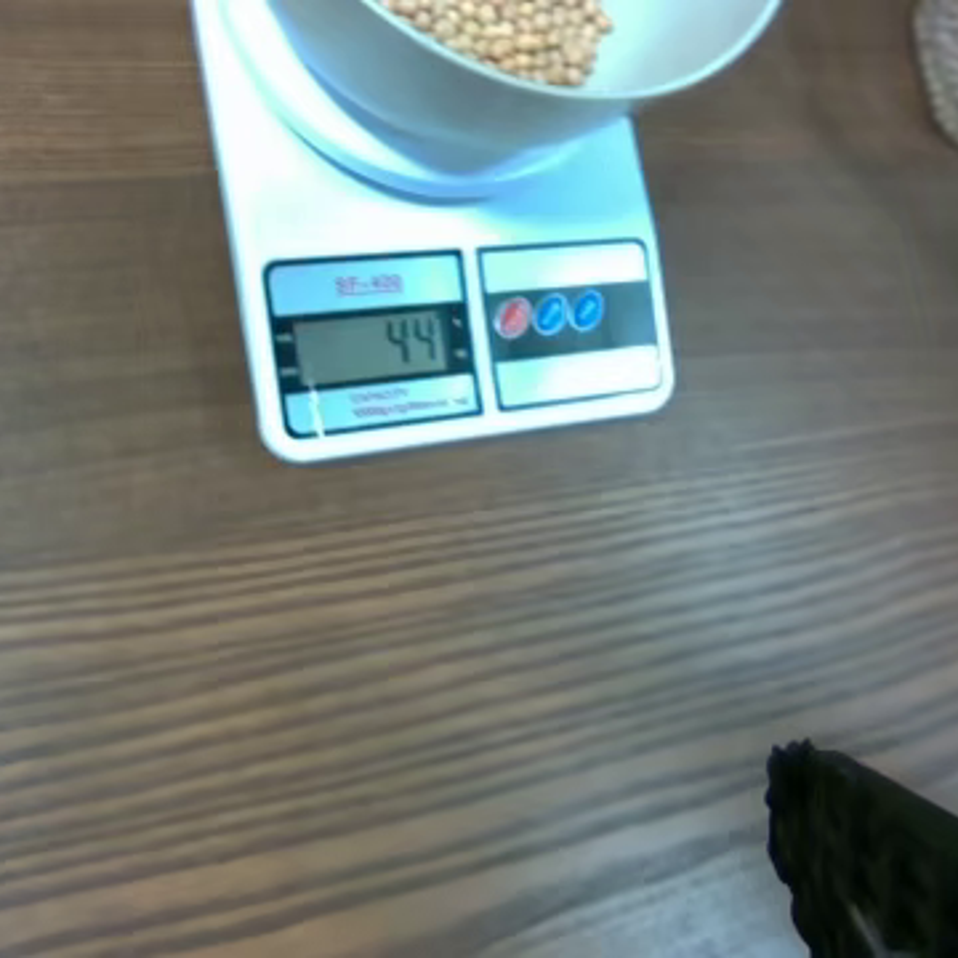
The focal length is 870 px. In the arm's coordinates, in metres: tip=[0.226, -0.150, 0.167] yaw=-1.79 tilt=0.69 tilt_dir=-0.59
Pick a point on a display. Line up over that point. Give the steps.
Display: at (379, 347)
Spot straight below the gripper: (218, 687)
Offset right in the picture ≈ 0.045 m
Offset up in the picture ≈ 0.107 m
Picture right, in the arm's axes = (cos(yaw), sin(yaw)) = (cos(-1.79), sin(-1.79)) = (-0.217, -0.976)
Picture up, in the arm's axes = (-sin(yaw), cos(yaw)) = (0.976, -0.217)
Move = offset right * picture right + offset up * picture up = 0.045 * (-0.217, -0.976) + 0.107 * (0.976, -0.217) = (0.095, -0.067) m
New position = tip + move = (0.226, -0.150) + (0.095, -0.067) = (0.321, -0.217) m
Distance to move = sqrt(0.095^2 + (-0.067)^2) = 0.116 m
Already lined up (within 0.02 m)? 0.116 >= 0.02, so no
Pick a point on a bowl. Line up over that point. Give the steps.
Bowl: at (445, 97)
Spot straight below the gripper: (218, 687)
Offset right in the picture ≈ 0.041 m
Offset up in the picture ≈ 0.151 m
Picture right, in the arm's axes = (cos(yaw), sin(yaw)) = (cos(-1.79), sin(-1.79)) = (-0.217, -0.976)
Picture up, in the arm's axes = (-sin(yaw), cos(yaw)) = (0.976, -0.217)
Move = offset right * picture right + offset up * picture up = 0.041 * (-0.217, -0.976) + 0.151 * (0.976, -0.217) = (0.138, -0.073) m
New position = tip + move = (0.226, -0.150) + (0.138, -0.073) = (0.364, -0.223) m
Distance to move = sqrt(0.138^2 + (-0.073)^2) = 0.156 m
Already lined up (within 0.02 m)? 0.156 >= 0.02, so no
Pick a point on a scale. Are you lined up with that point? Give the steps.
Scale: at (451, 280)
Spot straight below the gripper: (218, 687)
Offset right in the picture ≈ 0.067 m
Offset up in the picture ≈ 0.131 m
Picture right, in the arm's axes = (cos(yaw), sin(yaw)) = (cos(-1.79), sin(-1.79)) = (-0.217, -0.976)
Picture up, in the arm's axes = (-sin(yaw), cos(yaw)) = (0.976, -0.217)
Move = offset right * picture right + offset up * picture up = 0.067 * (-0.217, -0.976) + 0.131 * (0.976, -0.217) = (0.113, -0.094) m
New position = tip + move = (0.226, -0.150) + (0.113, -0.094) = (0.339, -0.244) m
Distance to move = sqrt(0.113^2 + (-0.094)^2) = 0.147 m
Lined up (within 0.02 m)? 0.147 >= 0.02, so no
